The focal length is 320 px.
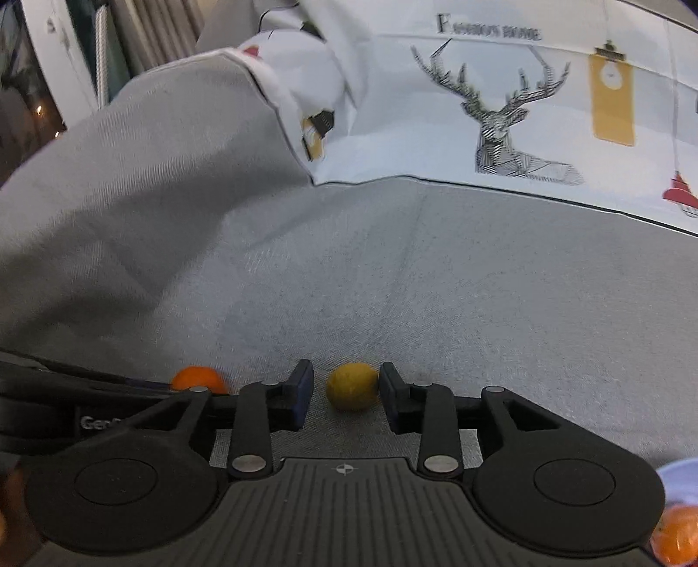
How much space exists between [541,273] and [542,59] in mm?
276

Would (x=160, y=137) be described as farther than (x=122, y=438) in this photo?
Yes

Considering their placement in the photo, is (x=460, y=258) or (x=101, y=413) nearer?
(x=101, y=413)

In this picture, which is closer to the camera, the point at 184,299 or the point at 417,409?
the point at 417,409

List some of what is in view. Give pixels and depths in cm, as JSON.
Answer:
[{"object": "smaller yellow fruit", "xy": [352, 386], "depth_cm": 16.3}, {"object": "white printed pillow", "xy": [502, 109], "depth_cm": 30.4}]

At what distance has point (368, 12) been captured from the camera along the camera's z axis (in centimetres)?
28.4

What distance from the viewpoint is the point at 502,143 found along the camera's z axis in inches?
12.16

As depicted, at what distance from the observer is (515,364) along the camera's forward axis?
0.166 meters

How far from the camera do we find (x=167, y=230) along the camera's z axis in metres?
0.213

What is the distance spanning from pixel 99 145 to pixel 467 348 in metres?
0.284

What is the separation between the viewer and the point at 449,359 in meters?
0.180

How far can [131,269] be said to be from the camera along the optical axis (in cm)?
19.3

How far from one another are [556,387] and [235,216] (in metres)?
0.278

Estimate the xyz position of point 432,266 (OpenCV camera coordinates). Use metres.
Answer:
(0.062, -0.019, 0.228)

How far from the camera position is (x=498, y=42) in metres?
0.264

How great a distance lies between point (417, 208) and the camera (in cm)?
27.2

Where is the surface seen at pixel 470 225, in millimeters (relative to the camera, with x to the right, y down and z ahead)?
(101, -54, 247)

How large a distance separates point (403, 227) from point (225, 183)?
0.499ft
